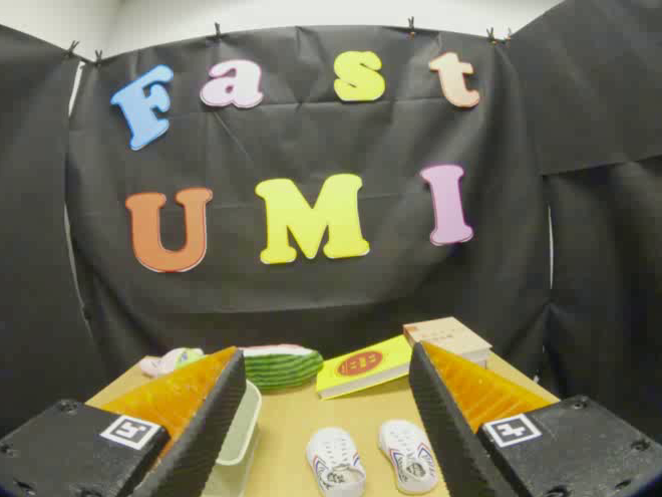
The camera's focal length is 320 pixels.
### I need the actual distance from the green striped cushion seen at [282, 365] to the small brown box seen at [448, 338], not the on-screen one. Roughly is fine.
45 centimeters

### Tell me the distance from the viewpoint to the small brown box seen at [448, 338]. Roughly is fine.
81 centimeters

### I'd like the distance from the camera to the yellow book seen at [365, 365]. Roughly is fine.
81 centimeters

